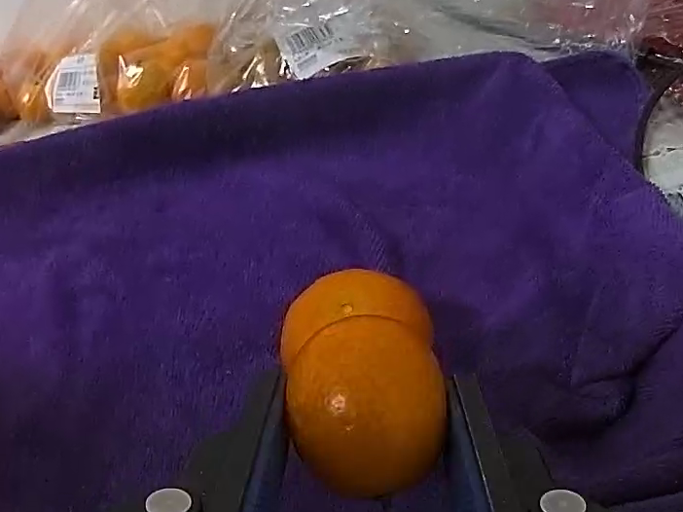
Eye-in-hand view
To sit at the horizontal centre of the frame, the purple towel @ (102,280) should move right.
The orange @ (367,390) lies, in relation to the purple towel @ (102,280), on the right side of it in the image.
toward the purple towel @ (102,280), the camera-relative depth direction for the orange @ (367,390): farther
